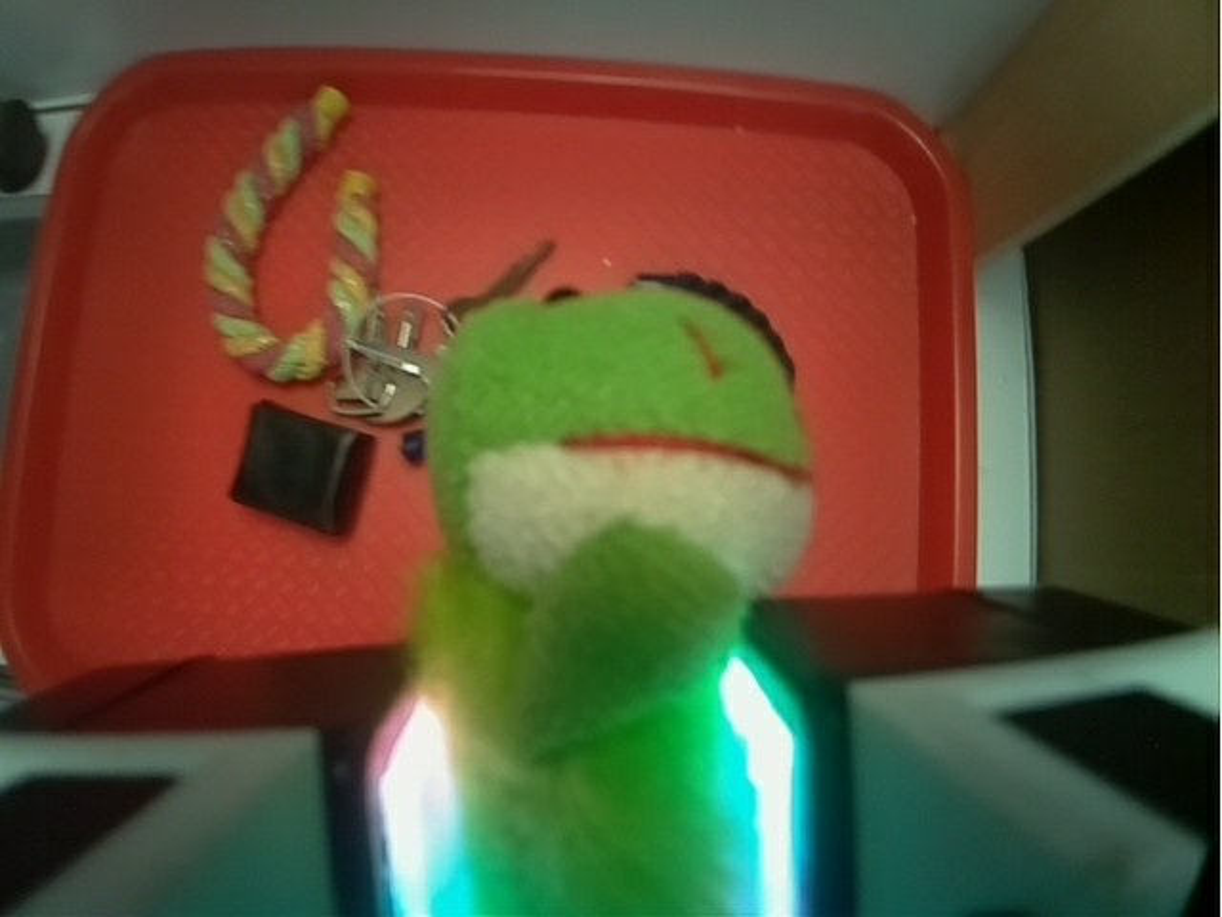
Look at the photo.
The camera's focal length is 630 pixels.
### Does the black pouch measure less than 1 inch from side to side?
no

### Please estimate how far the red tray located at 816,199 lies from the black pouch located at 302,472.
9.9 inches

